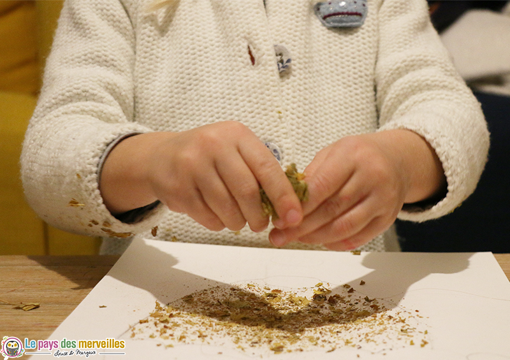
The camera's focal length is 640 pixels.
What margin of depth does the surface at (171, 27) have over the surface at (162, 271)? Use a full sentence. Answer: The depth of the surface at (171, 27) exceeds that of the surface at (162, 271) by 91 mm.
How far does the dried leaf piece in hand seen at (295, 185) lie from the point of view of this shot? Use a full sentence. Answer: In camera coordinates, the dried leaf piece in hand seen at (295, 185) has a depth of 355 mm.
Along the viewing direction, how far away is the surface at (112, 163)? Use a full sentence. Answer: The range from the camera to the surface at (112, 163) is 397 mm.
Find the depth of the surface at (325, 215). Use a full sentence. Answer: The distance between the camera and the surface at (325, 215) comes out to 366 mm.
From the surface at (325, 215), how far is the dried leaf piece in hand seen at (295, 185)? Use a full sentence. Answer: The real-world distance between the surface at (325, 215) and the dried leaf piece in hand seen at (295, 185) is approximately 27 mm.
How far is it from the surface at (171, 27) over to the surface at (162, 271)? Reply in plain English. Answer: Straight-line distance, the surface at (171, 27) to the surface at (162, 271): 204 mm.
